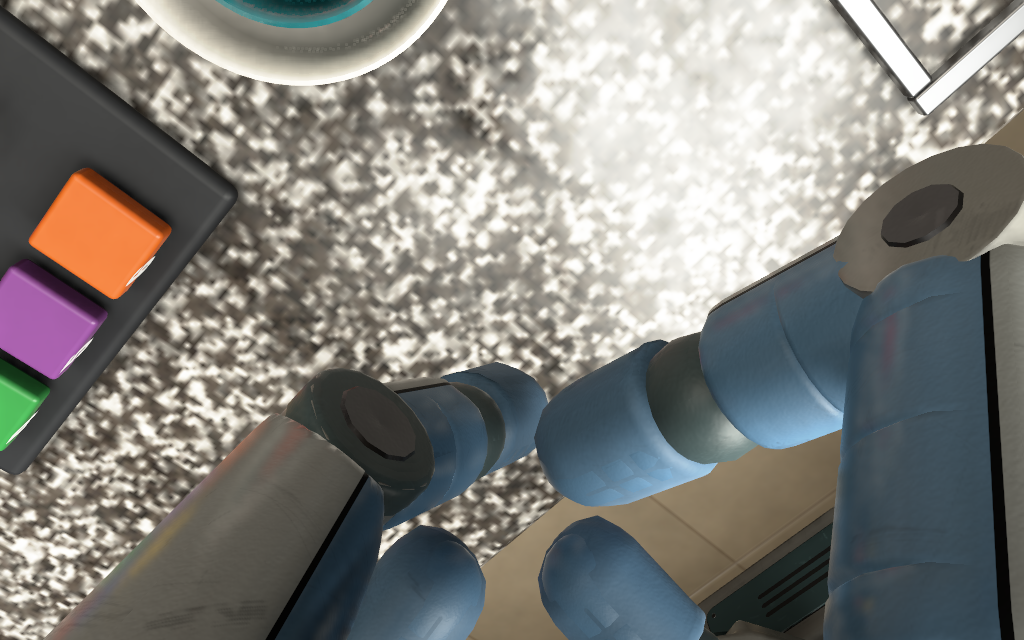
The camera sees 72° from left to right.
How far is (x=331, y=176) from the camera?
332 mm

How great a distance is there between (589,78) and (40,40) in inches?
9.25

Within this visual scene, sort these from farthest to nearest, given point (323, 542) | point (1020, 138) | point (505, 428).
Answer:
point (1020, 138)
point (505, 428)
point (323, 542)

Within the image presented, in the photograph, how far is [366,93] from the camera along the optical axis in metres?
0.317

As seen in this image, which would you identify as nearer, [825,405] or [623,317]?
[825,405]

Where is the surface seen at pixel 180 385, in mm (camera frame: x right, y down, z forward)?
(-179, 35, 379)

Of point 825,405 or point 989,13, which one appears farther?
point 989,13

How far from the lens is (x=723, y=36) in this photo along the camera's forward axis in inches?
12.25

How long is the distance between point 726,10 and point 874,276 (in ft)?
0.889

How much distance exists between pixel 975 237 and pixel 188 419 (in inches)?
15.61

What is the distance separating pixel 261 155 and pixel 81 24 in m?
0.088

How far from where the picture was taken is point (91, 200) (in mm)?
304

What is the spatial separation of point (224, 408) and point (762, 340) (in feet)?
1.176

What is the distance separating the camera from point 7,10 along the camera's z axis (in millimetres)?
294

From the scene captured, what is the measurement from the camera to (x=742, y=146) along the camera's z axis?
333mm

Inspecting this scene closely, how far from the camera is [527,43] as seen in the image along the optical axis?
0.310m

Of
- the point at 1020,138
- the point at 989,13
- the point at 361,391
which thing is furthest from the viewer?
the point at 1020,138

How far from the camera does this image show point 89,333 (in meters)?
0.333

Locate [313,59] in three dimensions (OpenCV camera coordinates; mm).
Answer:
(-78, -102, 275)

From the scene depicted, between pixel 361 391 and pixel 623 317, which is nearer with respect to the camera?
pixel 361 391

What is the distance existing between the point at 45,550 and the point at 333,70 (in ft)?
1.172

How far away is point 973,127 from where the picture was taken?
1.092ft

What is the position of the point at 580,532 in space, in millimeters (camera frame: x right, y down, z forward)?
(13, 39, 129)
